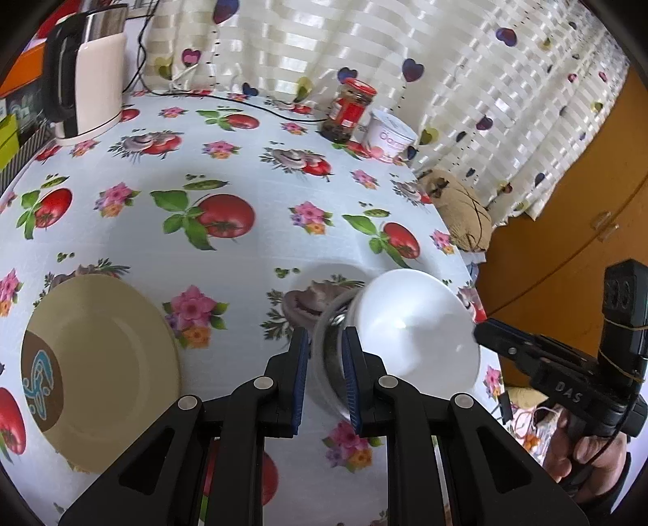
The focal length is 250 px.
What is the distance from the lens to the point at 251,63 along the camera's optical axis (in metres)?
0.367

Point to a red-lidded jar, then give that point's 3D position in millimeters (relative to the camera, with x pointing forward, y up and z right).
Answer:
(350,109), at (394, 303, 54)

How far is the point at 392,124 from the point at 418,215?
20.9 centimetres

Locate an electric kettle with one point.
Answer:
[85, 69]

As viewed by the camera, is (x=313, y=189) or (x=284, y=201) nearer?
(x=284, y=201)

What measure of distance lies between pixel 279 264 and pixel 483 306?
1.041 meters

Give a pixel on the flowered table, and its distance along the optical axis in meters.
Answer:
(162, 162), 0.259 meters

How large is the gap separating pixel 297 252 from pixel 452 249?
0.946 feet

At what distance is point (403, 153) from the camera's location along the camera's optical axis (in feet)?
1.910

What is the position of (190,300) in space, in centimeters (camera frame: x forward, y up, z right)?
(19.3, -2.4, -11.4)

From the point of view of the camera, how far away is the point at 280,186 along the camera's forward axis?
0.315 meters

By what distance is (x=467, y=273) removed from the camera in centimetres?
37.1

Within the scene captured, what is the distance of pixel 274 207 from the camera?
28.9 centimetres

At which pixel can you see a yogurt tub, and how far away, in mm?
(389, 136), 434 mm

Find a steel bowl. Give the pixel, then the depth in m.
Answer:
(328, 364), 0.172 m

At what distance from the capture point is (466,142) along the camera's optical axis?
0.638 metres

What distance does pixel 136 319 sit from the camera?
141 millimetres

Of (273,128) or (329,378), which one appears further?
(273,128)

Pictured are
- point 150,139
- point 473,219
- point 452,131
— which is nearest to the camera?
point 150,139

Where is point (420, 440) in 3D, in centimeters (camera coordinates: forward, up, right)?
(5.0, -4.3, 2.5)

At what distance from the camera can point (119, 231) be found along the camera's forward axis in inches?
7.53
